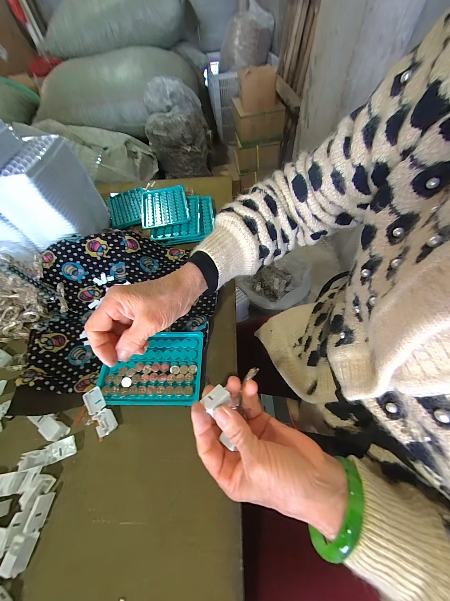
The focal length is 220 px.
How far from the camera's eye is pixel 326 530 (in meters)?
0.173

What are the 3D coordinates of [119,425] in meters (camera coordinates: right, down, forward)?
(-0.126, 0.150, 0.263)

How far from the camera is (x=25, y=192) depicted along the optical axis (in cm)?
30.2

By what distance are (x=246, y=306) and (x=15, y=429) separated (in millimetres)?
923

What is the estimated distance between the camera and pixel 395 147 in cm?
18.9

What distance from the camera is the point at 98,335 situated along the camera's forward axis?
0.220 metres

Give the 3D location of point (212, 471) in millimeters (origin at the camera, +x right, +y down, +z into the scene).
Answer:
(-11, 156, 200)

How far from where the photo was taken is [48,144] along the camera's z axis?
1.110 ft

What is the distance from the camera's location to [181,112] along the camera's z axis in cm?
141.6

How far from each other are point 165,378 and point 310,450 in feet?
0.579

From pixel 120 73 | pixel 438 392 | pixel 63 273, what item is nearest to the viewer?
pixel 438 392

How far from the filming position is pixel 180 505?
22.5 centimetres

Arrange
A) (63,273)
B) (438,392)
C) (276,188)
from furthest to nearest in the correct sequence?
(63,273), (276,188), (438,392)

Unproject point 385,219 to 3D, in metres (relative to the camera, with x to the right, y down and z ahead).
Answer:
(0.150, -0.076, 0.204)

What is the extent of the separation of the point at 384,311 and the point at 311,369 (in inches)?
7.10

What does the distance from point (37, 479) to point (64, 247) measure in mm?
300

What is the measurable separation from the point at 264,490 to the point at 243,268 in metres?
0.245

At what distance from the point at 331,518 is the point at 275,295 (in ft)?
2.930

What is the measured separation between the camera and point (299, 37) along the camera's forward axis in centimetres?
170.0

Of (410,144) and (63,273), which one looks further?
(63,273)

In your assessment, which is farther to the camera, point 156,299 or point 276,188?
point 276,188

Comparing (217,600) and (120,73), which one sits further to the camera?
(120,73)

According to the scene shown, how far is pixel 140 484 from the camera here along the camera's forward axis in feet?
0.772
